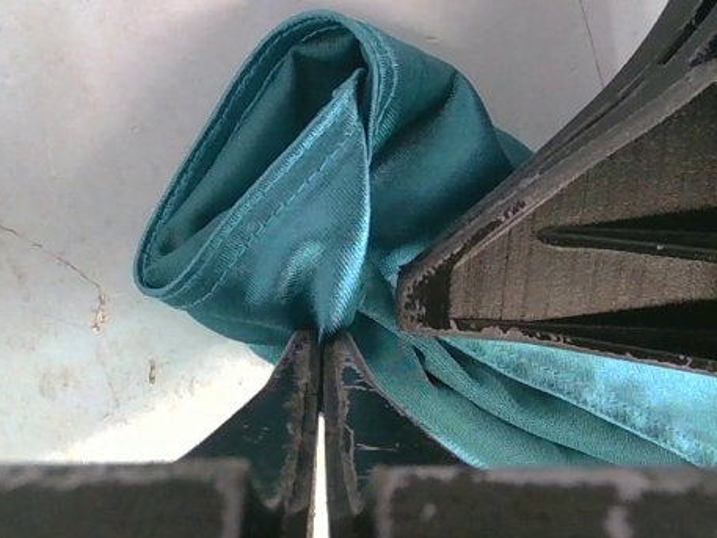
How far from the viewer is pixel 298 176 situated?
13.7cm

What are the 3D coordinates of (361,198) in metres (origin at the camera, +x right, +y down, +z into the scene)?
(0.000, -0.014, 0.138)

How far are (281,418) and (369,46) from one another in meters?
0.085

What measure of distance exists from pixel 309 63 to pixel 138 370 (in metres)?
0.081

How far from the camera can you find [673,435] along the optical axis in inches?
8.07

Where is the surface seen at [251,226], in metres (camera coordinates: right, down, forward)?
(-0.022, -0.009, 0.137)

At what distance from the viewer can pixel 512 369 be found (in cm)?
18.2

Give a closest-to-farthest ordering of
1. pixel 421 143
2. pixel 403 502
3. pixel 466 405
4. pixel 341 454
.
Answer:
pixel 403 502 < pixel 341 454 < pixel 421 143 < pixel 466 405

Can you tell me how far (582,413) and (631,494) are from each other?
172 mm

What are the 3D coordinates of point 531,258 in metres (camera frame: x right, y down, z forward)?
(0.035, -0.002, 0.141)

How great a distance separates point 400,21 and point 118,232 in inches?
3.48

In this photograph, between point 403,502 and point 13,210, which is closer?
point 403,502

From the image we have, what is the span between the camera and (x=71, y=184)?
0.474ft

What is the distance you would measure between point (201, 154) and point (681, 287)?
10.8cm

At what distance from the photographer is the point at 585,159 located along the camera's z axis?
131 mm

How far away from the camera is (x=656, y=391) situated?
0.662ft

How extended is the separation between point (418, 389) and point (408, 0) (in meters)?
0.100

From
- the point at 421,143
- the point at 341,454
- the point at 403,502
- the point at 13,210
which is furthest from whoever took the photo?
the point at 421,143

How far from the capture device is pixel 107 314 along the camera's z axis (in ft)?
0.496

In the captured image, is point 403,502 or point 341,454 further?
point 341,454

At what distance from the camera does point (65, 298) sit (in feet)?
0.482

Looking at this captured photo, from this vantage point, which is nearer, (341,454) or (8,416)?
(341,454)

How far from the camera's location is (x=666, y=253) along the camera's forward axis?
5.32 inches
